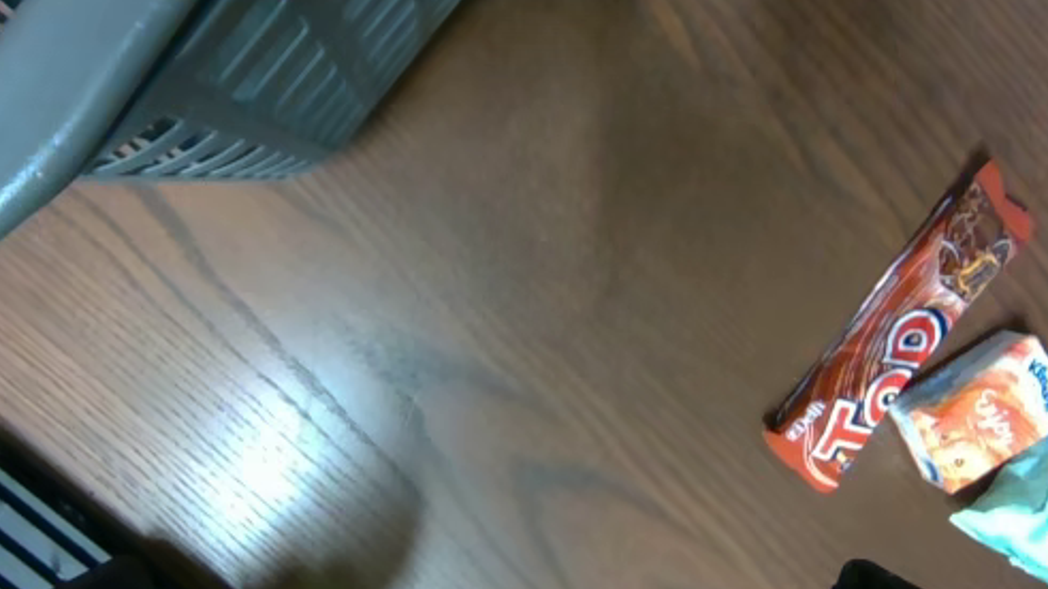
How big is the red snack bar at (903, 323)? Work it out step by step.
Actual size: about 17.1 cm
Edge pixels: (792, 467), (1004, 194)
Size in the image = sqrt((1004 - 792)^2 + (467 - 194)^2) = 346 px
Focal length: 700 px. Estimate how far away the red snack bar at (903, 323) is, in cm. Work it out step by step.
Depth = focal length * actual size / size in the image = 700 * 17.1 / 346 = 34.6 cm
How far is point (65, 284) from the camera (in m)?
0.365
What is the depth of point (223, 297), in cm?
36.5
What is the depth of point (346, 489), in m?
0.378
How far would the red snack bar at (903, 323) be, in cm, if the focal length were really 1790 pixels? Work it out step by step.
Depth = focal length * actual size / size in the image = 1790 * 17.1 / 346 = 88.5 cm
